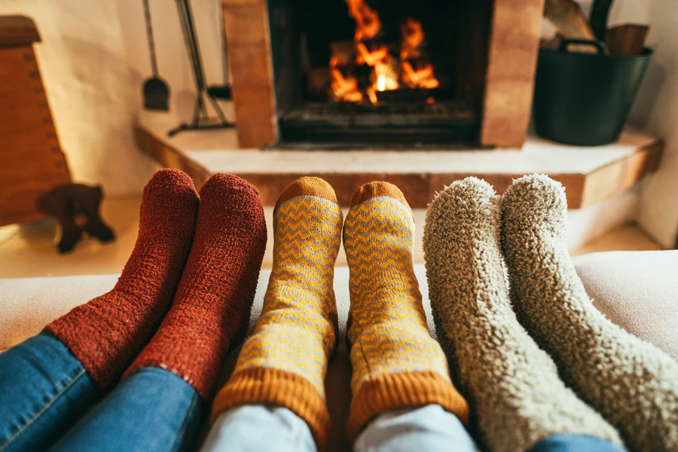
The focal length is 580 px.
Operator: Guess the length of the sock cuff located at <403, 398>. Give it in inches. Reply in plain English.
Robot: The longest measurement of the sock cuff located at <403, 398> is around 4.0 inches.
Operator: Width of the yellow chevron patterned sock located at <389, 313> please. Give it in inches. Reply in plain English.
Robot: The yellow chevron patterned sock located at <389, 313> is approximately 3.5 inches in width.
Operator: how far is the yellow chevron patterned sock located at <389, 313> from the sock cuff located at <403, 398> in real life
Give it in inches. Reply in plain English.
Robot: The yellow chevron patterned sock located at <389, 313> lies at a distance from the sock cuff located at <403, 398> of about 5.5 inches.
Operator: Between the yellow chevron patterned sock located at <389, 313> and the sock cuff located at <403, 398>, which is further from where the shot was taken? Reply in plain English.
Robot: Of the sock cuff located at <403, 398> and the yellow chevron patterned sock located at <389, 313>, the one farther from the camera is the yellow chevron patterned sock.
